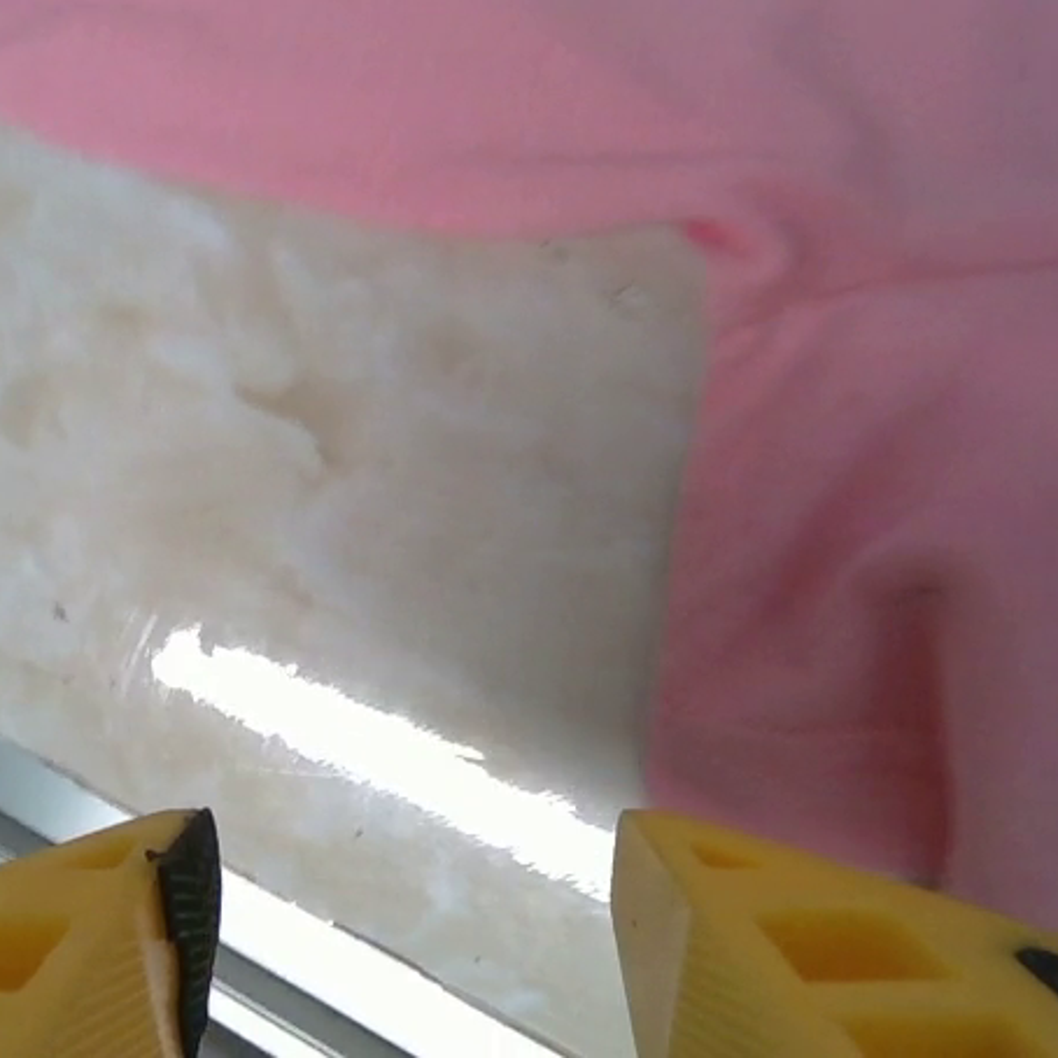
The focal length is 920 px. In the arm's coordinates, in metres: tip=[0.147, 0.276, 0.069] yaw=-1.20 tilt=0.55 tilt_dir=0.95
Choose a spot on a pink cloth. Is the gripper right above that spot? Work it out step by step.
Pink cloth: at (898, 136)
Spot straight below the gripper: (533, 718)
Error right in the picture: about 0.056 m
Error up in the picture: about 0.091 m
Picture right, in the arm's axes = (cos(yaw), sin(yaw)) = (cos(-1.20), sin(-1.20)) = (0.362, -0.932)
Picture up, in the arm's axes = (-sin(yaw), cos(yaw)) = (0.932, 0.362)
Move = error right * picture right + error up * picture up = 0.056 * (0.362, -0.932) + 0.091 * (0.932, 0.362) = (0.105, -0.019) m
Target = tip + move = (0.147, 0.276) + (0.105, -0.019) = (0.252, 0.257) m
Distance to move = sqrt(0.105^2 + (-0.019)^2) = 0.107 m
Lined up (within 0.02 m)? 0.107 >= 0.02, so no
